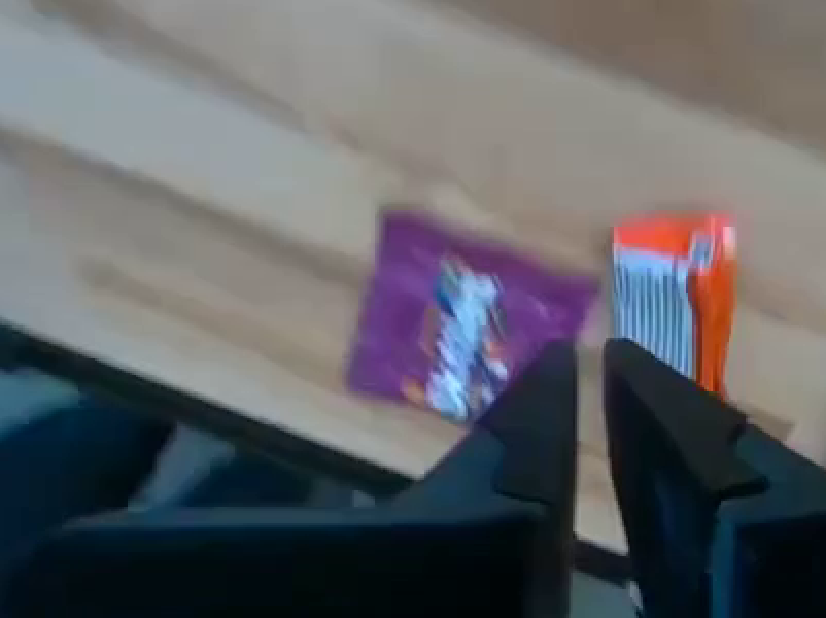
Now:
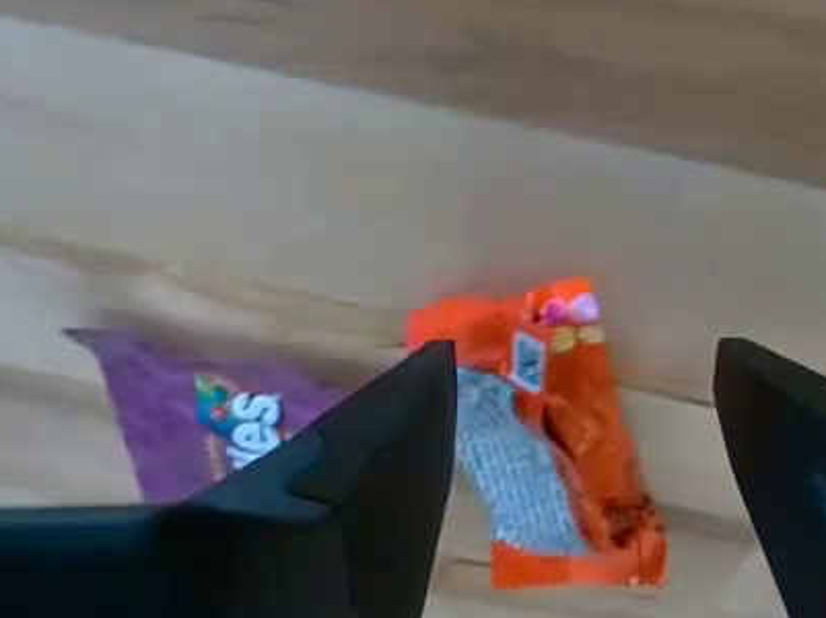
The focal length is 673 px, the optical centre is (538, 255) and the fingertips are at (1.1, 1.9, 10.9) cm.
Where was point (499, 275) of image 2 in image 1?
[675, 202]
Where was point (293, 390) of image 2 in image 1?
[513, 276]
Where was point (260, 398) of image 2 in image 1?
[485, 281]
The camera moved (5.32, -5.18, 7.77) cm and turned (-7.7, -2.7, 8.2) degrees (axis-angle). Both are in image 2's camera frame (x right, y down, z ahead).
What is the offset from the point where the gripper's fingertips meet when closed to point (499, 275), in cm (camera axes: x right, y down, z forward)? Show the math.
In image 1: (675, 202)
Lens distortion: small
With the camera's turn undone = (675, 202) rotated by (7.7, 2.7, -8.2) degrees = (696, 87)
Disparity in x = 696 − 499 = 197 px
Pixels from centre = 696 − 538 = 158 px
Depth = (focal length × move right − pixels from centre × move ahead) / disparity = (673 × 5.32 − 158 × 7.77) / 197 = (3580.36 − 1227.66) / 197 = 2352.7 / 197 = 11.9 cm
Right of the camera = (x − centre x) × depth / focal length = (499 − 538) × 11.9 / 673 = -0.7 cm
Down from the camera = (y − centre y) × depth / focal length = (275 − 255) × 11.9 / 673 = 0.4 cm
From the fingertips = (right, down, depth) − fingertips = (-0.7, 0.4, 11.9) − (1.1, 1.9, 10.9) = (-1.8, -1.5, 1.0) cm
If I closed now, would that point be between the fingertips? maybe
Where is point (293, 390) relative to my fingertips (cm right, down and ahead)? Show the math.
In image 1: (513, 276)
Lens distortion: small
With the camera's turn undone = (513, 276) rotated by (7.7, 2.7, -8.2) degrees = (541, 187)
Disparity in x = 541 − 293 = 248 px
Pixels from centre = 541 − 538 = 3 px
Depth = (focal length × move right − pixels from centre × move ahead) / disparity = (673 × 5.32 − 3 × 7.77) / 248 = (3580.36 − 23.31) / 248 = 3557.05 / 248 = 14.3 cm
Right of the camera = (x − centre x) × depth / focal length = (293 − 538) × 14.3 / 673 = -5.2 cm
Down from the camera = (y − centre y) × depth / focal length = (390 − 255) × 14.3 / 673 = 2.9 cm
From the fingertips = (right, down, depth) − fingertips = (-5.2, 2.9, 14.3) − (1.1, 1.9, 10.9) = (-6.3, 1.0, 3.4) cm
If I closed now, would that point be between the fingertips? no
